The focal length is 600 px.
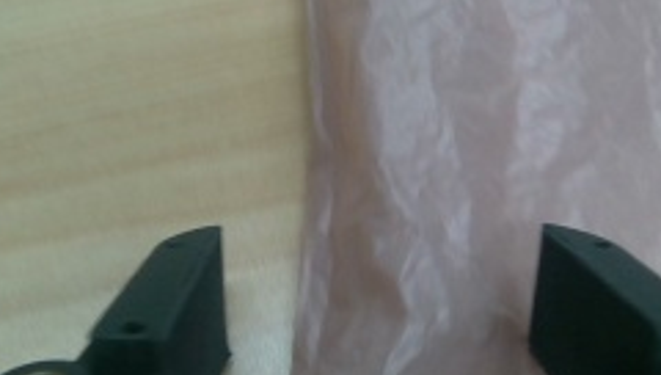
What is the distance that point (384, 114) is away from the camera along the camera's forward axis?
0.15 meters

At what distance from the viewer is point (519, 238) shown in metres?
0.14

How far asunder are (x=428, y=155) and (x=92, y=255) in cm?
8.1

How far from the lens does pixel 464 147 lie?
0.485 ft

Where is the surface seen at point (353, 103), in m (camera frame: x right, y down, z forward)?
(0.006, -0.020, 0.150)

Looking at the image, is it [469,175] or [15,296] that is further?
[469,175]

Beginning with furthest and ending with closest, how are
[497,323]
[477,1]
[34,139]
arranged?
[477,1] > [34,139] > [497,323]

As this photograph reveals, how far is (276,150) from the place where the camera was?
148mm

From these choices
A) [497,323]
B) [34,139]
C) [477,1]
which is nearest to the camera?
[497,323]

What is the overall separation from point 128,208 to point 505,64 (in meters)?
0.10

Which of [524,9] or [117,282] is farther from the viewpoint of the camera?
[524,9]

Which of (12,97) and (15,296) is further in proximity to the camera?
(12,97)

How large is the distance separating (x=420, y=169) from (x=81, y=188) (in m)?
0.08

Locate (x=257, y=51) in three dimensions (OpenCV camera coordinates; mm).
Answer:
(-19, -36, 162)

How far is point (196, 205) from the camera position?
0.456 ft

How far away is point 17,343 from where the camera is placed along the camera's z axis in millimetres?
120

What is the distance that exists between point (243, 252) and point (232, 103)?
0.133 ft

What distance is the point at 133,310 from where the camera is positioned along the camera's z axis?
0.245 feet

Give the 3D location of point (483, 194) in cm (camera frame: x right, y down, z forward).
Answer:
(3.6, 0.2, 14.3)

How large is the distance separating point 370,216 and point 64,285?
0.225 feet

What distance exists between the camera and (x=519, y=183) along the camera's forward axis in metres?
0.15

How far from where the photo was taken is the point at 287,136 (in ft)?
0.49

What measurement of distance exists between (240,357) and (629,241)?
94mm
